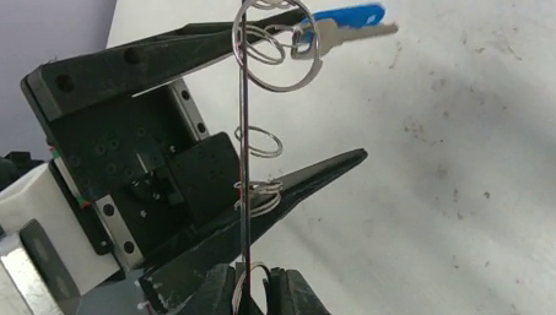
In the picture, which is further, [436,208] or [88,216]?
[436,208]

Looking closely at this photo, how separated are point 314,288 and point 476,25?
23.0cm

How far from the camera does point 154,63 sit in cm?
23.9

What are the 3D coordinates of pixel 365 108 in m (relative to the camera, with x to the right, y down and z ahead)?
(0.062, -0.035, 0.390)

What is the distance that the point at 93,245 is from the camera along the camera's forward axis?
23.7cm

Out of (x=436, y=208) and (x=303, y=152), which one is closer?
(x=436, y=208)

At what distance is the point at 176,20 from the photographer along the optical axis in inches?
22.88

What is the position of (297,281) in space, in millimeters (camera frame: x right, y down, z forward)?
(4, 28, 119)

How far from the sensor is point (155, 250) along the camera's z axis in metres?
0.24

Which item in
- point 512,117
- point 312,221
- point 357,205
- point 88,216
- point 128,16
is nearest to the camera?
point 88,216

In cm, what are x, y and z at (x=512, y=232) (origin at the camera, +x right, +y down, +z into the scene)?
(13.6, 4.4, 30.9)

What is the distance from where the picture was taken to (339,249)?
411mm

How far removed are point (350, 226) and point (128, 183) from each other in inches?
8.08

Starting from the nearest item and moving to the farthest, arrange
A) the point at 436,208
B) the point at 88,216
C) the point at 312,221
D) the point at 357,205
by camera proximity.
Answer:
the point at 88,216, the point at 436,208, the point at 357,205, the point at 312,221

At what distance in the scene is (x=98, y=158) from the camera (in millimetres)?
236

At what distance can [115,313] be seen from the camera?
71.5cm

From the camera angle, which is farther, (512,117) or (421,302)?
(421,302)

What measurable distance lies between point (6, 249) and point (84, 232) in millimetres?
48

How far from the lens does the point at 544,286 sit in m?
0.29

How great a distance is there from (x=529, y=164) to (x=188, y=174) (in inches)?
7.46

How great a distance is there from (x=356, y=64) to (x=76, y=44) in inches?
17.99

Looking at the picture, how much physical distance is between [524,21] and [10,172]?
0.29 metres

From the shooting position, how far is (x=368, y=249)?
38.8 centimetres
